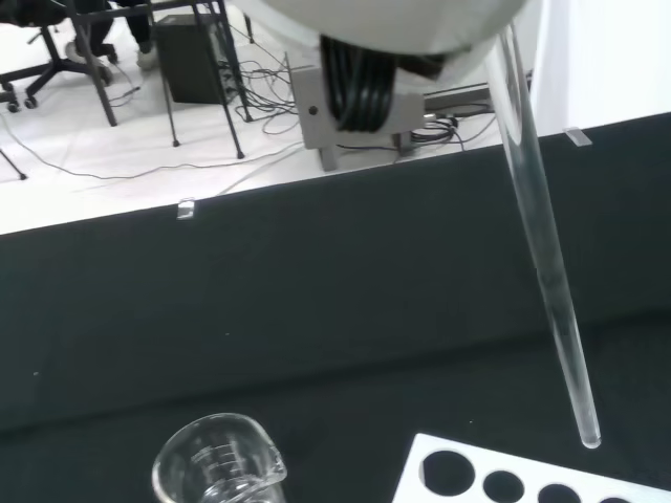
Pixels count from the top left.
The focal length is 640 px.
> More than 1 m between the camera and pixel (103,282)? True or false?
False.
